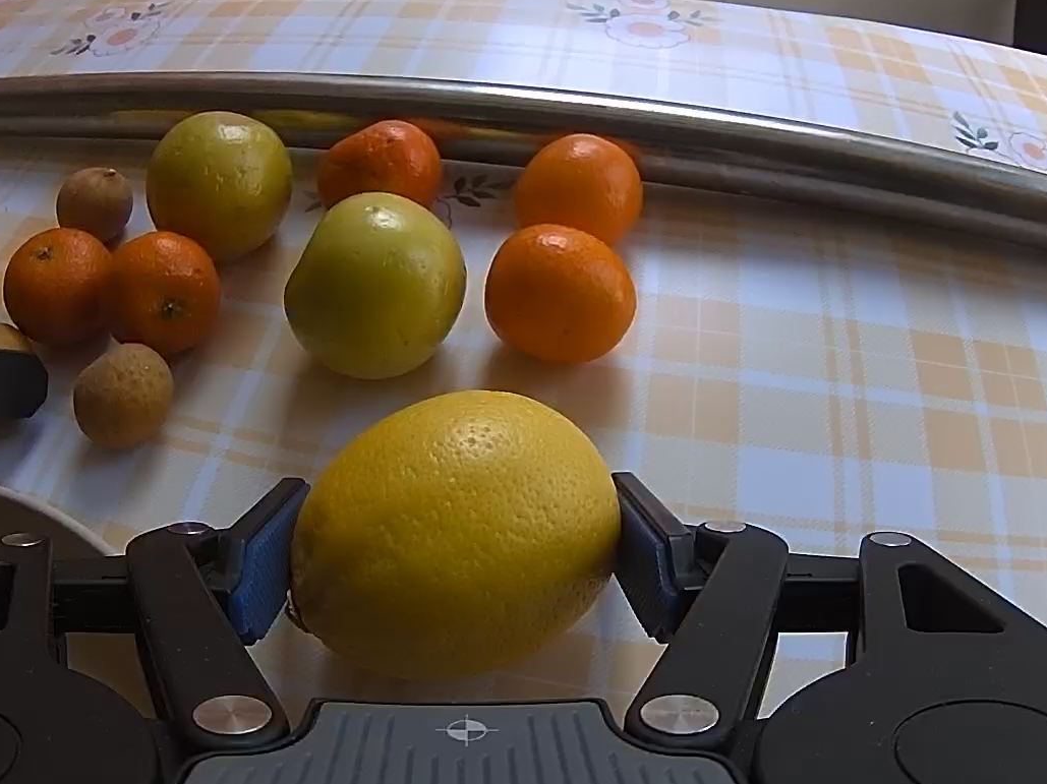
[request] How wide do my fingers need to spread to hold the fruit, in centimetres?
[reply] Approx. 4.1 centimeters
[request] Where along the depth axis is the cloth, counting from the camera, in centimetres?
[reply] Approx. 19.3 centimeters
